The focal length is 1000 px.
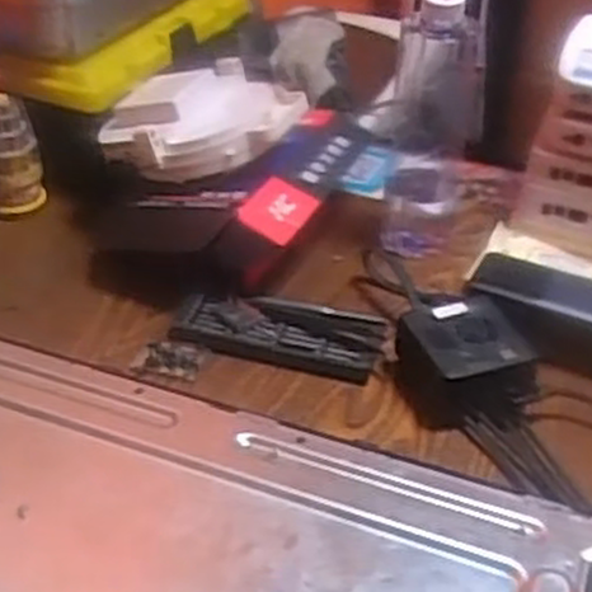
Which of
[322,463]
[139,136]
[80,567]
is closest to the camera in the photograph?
[80,567]

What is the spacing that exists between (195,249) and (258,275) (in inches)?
2.25

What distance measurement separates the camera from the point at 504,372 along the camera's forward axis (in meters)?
0.678

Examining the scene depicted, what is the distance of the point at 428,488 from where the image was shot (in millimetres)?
610

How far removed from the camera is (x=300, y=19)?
1196 millimetres

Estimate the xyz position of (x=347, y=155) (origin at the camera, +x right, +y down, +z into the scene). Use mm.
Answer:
(42, -116, 825)

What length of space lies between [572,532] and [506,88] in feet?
3.196

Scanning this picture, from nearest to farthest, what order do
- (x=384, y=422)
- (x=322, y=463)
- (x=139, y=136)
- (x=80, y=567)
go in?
(x=80, y=567) → (x=322, y=463) → (x=384, y=422) → (x=139, y=136)

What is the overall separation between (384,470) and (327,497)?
1.60 inches

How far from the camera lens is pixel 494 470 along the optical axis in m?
0.655

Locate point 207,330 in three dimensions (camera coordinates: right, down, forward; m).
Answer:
(-0.064, 0.025, 0.730)

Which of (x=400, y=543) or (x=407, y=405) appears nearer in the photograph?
(x=400, y=543)

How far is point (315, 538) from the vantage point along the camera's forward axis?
58.2 centimetres

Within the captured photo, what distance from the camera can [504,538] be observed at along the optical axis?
582mm

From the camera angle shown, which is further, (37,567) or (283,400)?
(283,400)

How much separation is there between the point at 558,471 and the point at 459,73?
0.642 m

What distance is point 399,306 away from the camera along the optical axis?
0.788 metres

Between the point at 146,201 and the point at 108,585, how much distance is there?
321 millimetres

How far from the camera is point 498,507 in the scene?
0.601 metres

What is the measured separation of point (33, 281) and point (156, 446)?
0.209 m

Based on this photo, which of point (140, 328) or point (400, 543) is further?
point (140, 328)

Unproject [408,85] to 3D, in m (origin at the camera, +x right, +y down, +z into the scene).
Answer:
(0.128, -0.239, 1.132)

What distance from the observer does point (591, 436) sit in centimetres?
68.4
